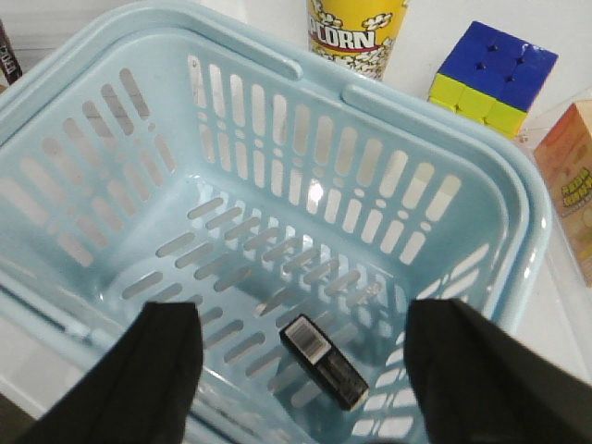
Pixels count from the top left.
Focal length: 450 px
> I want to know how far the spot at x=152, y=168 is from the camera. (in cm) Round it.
It's roughly 41 centimeters from the lens.
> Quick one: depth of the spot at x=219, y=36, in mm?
I'd estimate 316 millimeters.
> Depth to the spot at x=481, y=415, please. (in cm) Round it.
The depth is 8 centimeters.
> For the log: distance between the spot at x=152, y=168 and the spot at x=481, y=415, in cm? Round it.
Just about 38 centimeters.
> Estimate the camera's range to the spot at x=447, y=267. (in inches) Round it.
13 inches.
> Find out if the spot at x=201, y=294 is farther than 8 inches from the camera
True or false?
true
